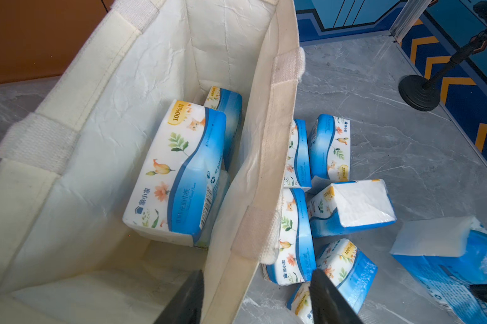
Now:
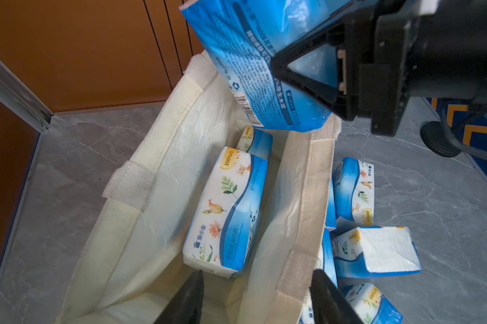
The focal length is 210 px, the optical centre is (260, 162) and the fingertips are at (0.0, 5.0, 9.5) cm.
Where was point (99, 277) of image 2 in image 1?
out of view
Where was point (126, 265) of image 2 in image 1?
[42, 240]
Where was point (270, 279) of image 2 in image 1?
[226, 240]
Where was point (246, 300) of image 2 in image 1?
[206, 266]
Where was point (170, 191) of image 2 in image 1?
[105, 152]
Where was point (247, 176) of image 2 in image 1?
[200, 131]
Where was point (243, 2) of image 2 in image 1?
out of view
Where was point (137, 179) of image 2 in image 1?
[48, 136]
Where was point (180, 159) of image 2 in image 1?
[117, 116]
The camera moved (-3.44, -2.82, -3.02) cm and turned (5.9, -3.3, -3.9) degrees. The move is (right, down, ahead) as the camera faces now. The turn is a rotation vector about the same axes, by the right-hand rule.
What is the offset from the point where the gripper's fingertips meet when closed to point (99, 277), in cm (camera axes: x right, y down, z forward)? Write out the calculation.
In image 1: out of view, so can't triangulate
Estimated depth ≈ 17.0 cm
Right of the camera ≈ -13.0 cm
Down from the camera ≈ 8.7 cm
From the fingertips = (right, down, depth) − fingertips = (-13.0, 8.7, 17.0) − (0.0, 5.0, 9.5) = (-13.0, 3.7, 7.5) cm
Is that point where the fingertips would close? no
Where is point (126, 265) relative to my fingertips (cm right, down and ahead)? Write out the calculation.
In image 1: (42, 240)
Lens distortion: small
Without the rotation = (42, 240) rotated by (-5.9, 3.3, 3.9) degrees = (53, 246)
Disparity in x = 53 − 126 = -73 px
Pixels from centre = 53 − 260 = -207 px
Depth = (focal length × move right − pixels from centre × move ahead) ÷ disparity = (210 × (-3.44) − (-207) × (-3.02)) ÷ (-73) = (-722.4 − 625.14) ÷ (-73) = -1347.54 ÷ (-73) = 18.5 cm
Right of the camera ≈ -11.7 cm
Down from the camera ≈ 8.5 cm
From the fingertips = (right, down, depth) − fingertips = (-11.7, 8.5, 18.5) − (0.0, 5.0, 9.5) = (-11.7, 3.5, 9.0) cm
Is that point where the fingertips would close? no
